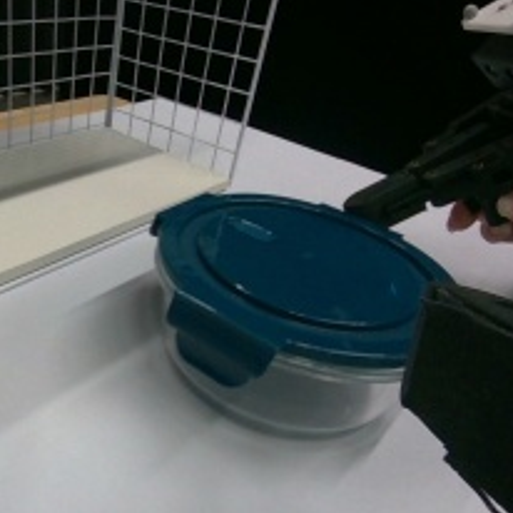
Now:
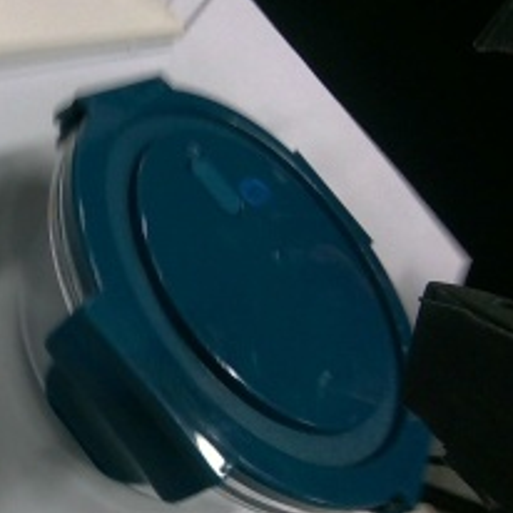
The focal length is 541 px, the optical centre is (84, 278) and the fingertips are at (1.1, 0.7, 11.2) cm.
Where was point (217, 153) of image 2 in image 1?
[251, 216]
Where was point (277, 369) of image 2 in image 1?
[326, 303]
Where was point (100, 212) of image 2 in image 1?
[182, 261]
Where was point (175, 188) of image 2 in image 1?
[226, 239]
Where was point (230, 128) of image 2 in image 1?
[258, 203]
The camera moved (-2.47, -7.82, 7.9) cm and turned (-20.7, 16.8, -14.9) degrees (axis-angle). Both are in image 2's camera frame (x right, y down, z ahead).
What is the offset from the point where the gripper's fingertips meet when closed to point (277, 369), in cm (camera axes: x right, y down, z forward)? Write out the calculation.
Match in image 1: (326, 303)
Lens distortion: small
Corrected for the turn = (326, 303) rotated by (20.7, -16.8, 14.9) degrees = (169, 149)
Parallax in y = 149 - 369 = -220 px
Pixels from centre = 149 - 278 = -129 px
Depth = (focal length * move down - pixels from centre * move ahead) / parallax = (541 * (-7.82) - (-129) * 7.9) / (-220) = (-4230.62 - (-1019.1)) / (-220) = -3211.52 / (-220) = 14.6 cm
Right of the camera = (x - centre x) * depth / focal length = (277 - 84) * 14.6 / 541 = 5.2 cm
Down from the camera = (y - centre y) * depth / focal length = (369 - 278) * 14.6 / 541 = 2.5 cm
From the fingertips = (right, down, depth) - fingertips = (5.2, 2.5, 14.6) - (1.1, 0.7, 11.2) = (4.1, 1.8, 3.4) cm
Would the fingertips close on that exact spot? no
